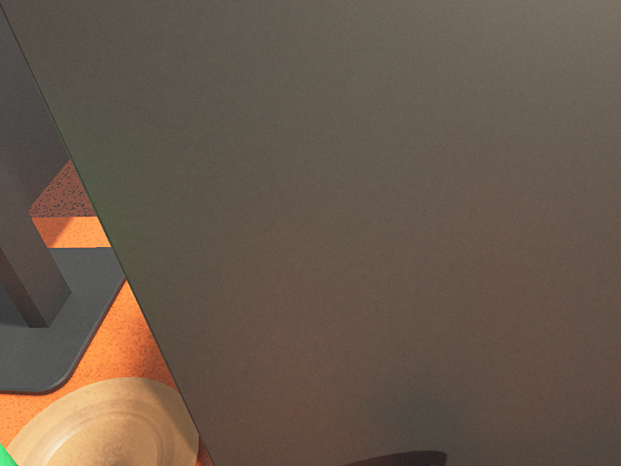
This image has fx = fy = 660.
Find the depth of the spot at <386, 396>. Roughly is fine.
=> 0.42 m
Which lies at the greater depth: the spot at <478, 91> or the spot at <44, 439>?
=> The spot at <44, 439>
Give me the range from the camera to the spot at <44, 284>. Roughly is fine.
=> 0.71 m
How much farther than the spot at <398, 420> is the spot at <22, 378> from the camera? Roughly is fine.
=> 0.23 m
Measure how far the spot at <44, 284> and the spot at <478, 91> are from each other. Roughly is fine.
=> 0.57 m
What's the range from the camera to the spot at <1, 154>? Roughly is fine.
=> 0.69 m
Estimate the true distance between the spot at <1, 154> and the spot at <22, 378>. Roughly is fine.
=> 0.23 m
